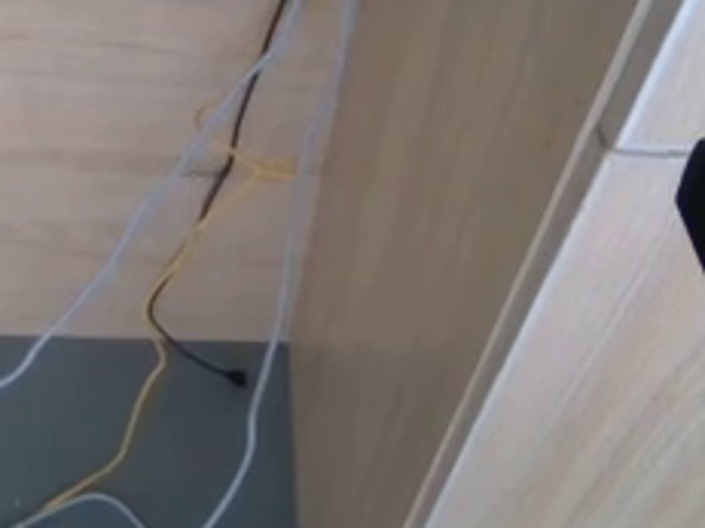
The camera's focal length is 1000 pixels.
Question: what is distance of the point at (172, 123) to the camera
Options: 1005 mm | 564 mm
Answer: 1005 mm

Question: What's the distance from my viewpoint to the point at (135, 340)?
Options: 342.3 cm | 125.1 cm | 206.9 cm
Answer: 125.1 cm

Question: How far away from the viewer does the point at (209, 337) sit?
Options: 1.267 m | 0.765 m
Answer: 1.267 m

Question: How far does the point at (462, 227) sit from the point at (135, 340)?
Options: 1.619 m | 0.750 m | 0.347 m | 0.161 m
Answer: 0.750 m

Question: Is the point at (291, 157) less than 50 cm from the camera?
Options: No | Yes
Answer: No

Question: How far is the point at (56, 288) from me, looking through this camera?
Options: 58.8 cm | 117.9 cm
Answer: 117.9 cm

